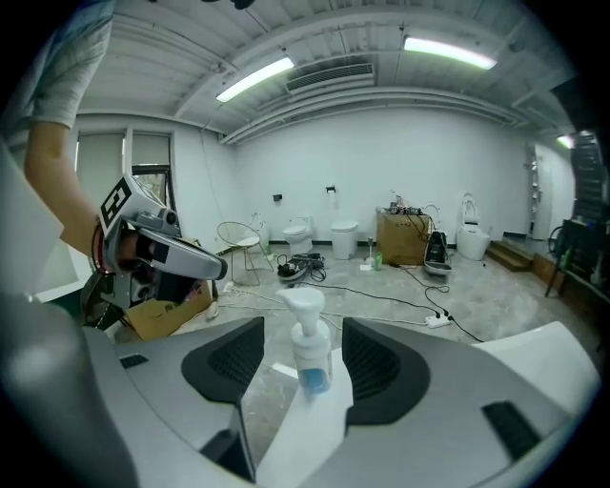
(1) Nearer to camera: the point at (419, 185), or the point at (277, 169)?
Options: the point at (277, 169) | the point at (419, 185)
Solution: the point at (419, 185)
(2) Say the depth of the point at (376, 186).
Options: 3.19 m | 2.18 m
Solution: 2.18 m
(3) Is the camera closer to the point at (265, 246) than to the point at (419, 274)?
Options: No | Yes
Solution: No
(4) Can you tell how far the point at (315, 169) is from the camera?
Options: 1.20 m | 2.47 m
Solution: 2.47 m
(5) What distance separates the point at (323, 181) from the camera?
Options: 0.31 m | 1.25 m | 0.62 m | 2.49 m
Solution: 2.49 m
